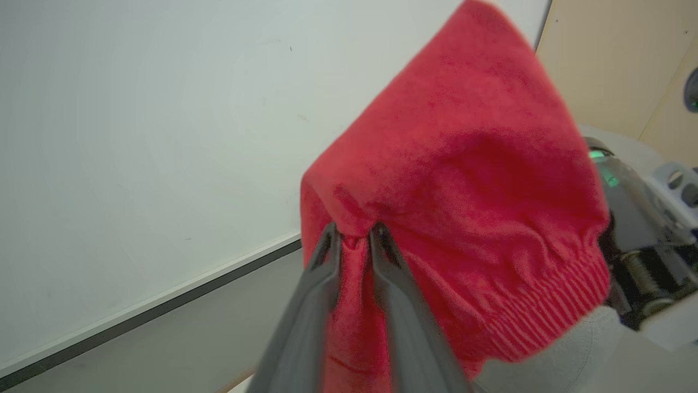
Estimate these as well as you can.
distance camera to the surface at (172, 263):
66.2 cm
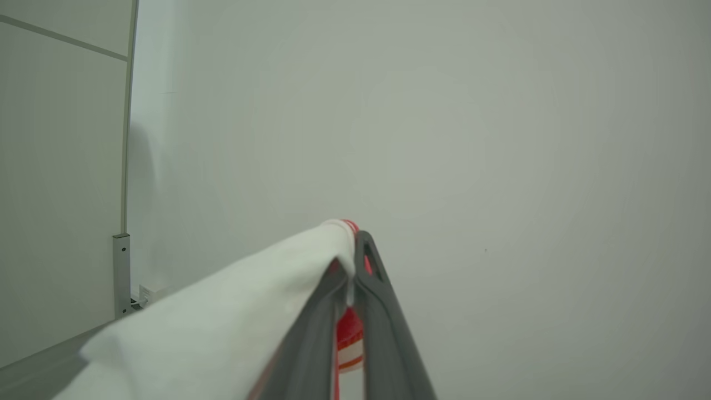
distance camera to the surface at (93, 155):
71.7 cm
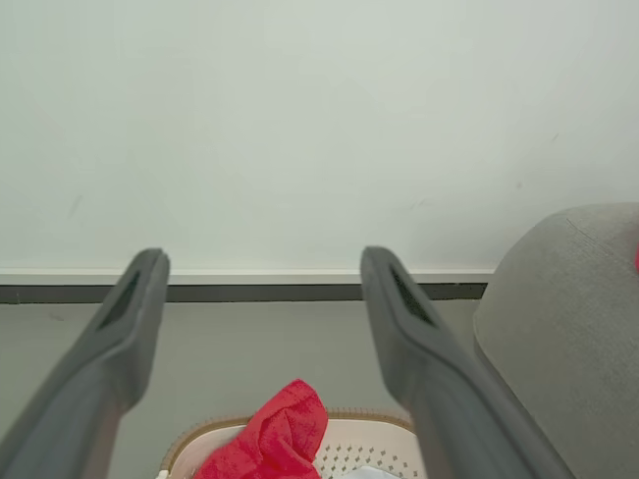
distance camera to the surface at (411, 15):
69.3 cm
